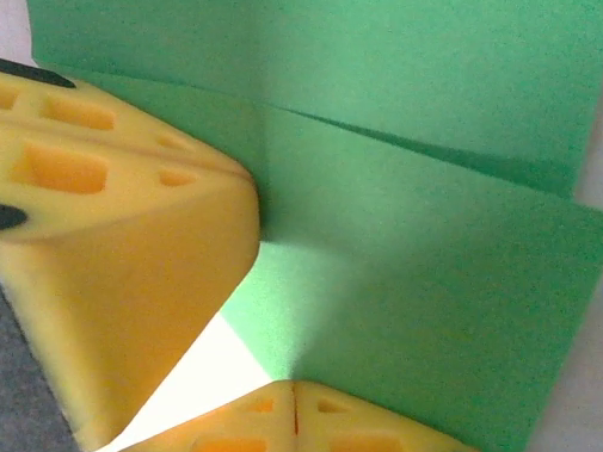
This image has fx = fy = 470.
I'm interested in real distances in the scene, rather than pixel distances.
Let me check the distance from the spot at pixel 531,419 to the spot at pixel 208,136. Reply in plain English. -> Looks like 6.2cm.
Distance, the spot at pixel 337,66 to the spot at pixel 365,302? Reply in plain English. -> The distance is about 3.4cm.
How do the spot at pixel 190,33 and the spot at pixel 216,366 compare, which is closer to the camera? Reply in plain English. -> Should be the spot at pixel 190,33.
What depth would a depth sensor at the camera report for the spot at pixel 365,302? Reply in plain English. -> Depth: 7.1cm.
How far is the spot at pixel 337,66 from where the picture was taken? Reply in plain English. -> 5.8cm from the camera.
Checking: how far is the spot at pixel 531,419 from my camera right now? Reply in plain English. -> I'd say 6.3cm.
